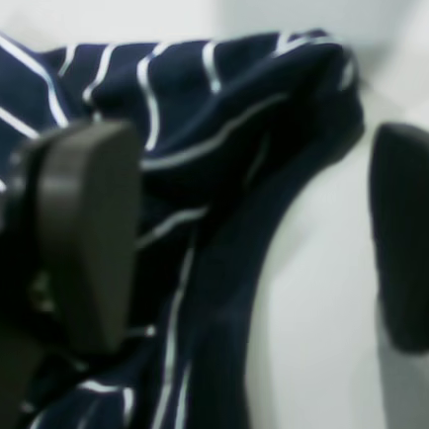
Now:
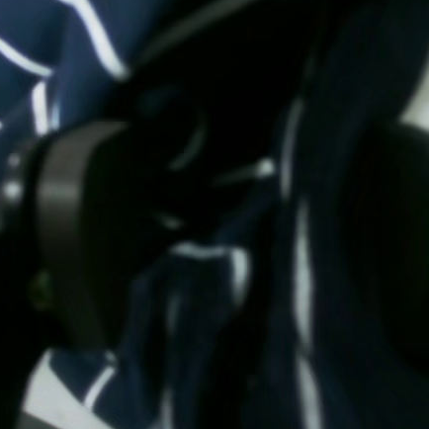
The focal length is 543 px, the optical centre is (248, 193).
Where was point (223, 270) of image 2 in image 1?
[117, 402]
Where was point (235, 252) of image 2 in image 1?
[126, 390]
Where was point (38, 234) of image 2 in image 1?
on the gripper
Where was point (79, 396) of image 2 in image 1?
out of view
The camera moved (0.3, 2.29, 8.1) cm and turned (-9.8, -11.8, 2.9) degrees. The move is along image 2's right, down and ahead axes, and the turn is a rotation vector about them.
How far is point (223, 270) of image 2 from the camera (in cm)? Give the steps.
Same point in image 1: (117, 402)
Lens distortion: small
Corrected for the turn = (117, 402) rotated by (9.8, 11.8, -2.9) degrees = (243, 300)
Parallax in y = 300 - 270 = 30 px
Pixels from centre = 300 - 193 = 107 px
Depth = (focal length · move down - pixels from centre · move ahead) / parallax = (543 · 2.29 - 107 · 8.1) / 30 = (1243.47 - 866.7) / 30 = 376.77 / 30 = 12.6 cm
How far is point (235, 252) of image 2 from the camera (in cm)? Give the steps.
Same point in image 1: (126, 390)
Lens distortion: small
Corrected for the turn = (126, 390) rotated by (9.8, 11.8, -2.9) degrees = (250, 290)
Parallax in y = 290 - 252 = 38 px
Pixels from centre = 290 - 193 = 97 px
Depth = (focal length · move down - pixels from centre · move ahead) / parallax = (543 · 2.29 - 97 · 8.1) / 38 = (1243.47 - 785.7) / 38 = 457.77 / 38 = 12.0 cm
